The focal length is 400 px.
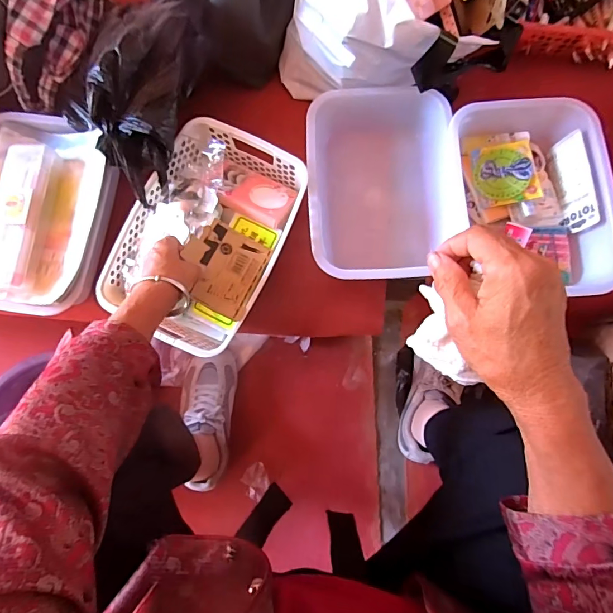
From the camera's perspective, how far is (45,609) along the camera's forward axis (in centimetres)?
19.3

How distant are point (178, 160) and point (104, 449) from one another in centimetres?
42.6

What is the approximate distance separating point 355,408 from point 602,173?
1.729 ft

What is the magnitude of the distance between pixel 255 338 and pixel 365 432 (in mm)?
271

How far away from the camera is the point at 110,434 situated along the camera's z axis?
0.971ft

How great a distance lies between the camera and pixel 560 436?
23.0cm

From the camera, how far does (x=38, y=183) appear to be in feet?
1.814

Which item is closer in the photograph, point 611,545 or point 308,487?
point 611,545

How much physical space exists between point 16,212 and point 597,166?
80.1cm

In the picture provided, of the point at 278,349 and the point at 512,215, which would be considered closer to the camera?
the point at 512,215

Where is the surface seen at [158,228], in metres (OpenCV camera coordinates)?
(-0.200, -0.106, 0.542)

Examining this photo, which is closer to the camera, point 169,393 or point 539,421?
point 539,421

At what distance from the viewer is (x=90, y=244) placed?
1.820ft

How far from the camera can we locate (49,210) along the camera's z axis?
22.22 inches

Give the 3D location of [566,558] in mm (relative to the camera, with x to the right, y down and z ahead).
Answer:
(156, 151, 239)

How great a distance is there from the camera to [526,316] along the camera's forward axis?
0.224m

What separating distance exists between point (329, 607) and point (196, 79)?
0.623m

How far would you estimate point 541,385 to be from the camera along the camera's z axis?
228 millimetres

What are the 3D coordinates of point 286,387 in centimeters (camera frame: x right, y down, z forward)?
(-3.8, 15.2, 74.5)

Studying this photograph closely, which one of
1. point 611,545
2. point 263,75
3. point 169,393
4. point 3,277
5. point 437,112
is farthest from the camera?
point 169,393

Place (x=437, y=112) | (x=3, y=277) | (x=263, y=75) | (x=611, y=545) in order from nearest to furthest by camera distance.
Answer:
1. (x=611, y=545)
2. (x=3, y=277)
3. (x=437, y=112)
4. (x=263, y=75)

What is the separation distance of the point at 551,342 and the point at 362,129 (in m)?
0.500

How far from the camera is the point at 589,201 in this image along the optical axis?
56.4 centimetres
